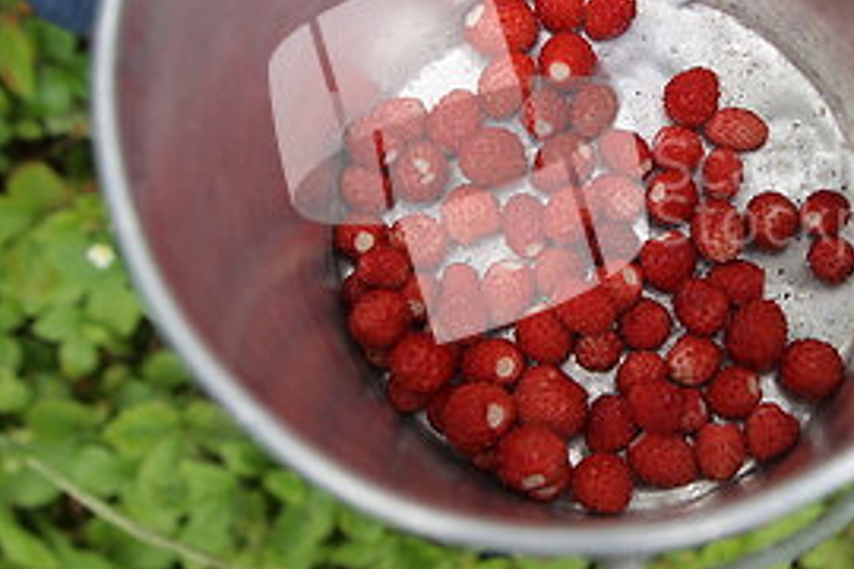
Q1. Quick check: how far is the pile of strawberries at x=580, y=263 from the spot at x=558, y=324, in millimeters? Leave out the unit.
A1. 12

Q2. Estimate the distance from the camera to the pile of strawberries. (Unit: millimeters) Leave out the unit.
A2. 291

Q3. How much distance separates the camera from the spot at x=36, y=453, in millimeters? Leave out the unit.
A3. 321

Q4. Is the distance from the camera to the spot at x=352, y=314 smaller than the distance from the camera to the spot at x=374, y=551?
A4. yep

Q5. Next, the distance between the spot at x=352, y=314 and the spot at x=36, y=453. (Unit: millimeters) Leave out the unit.
A5. 88

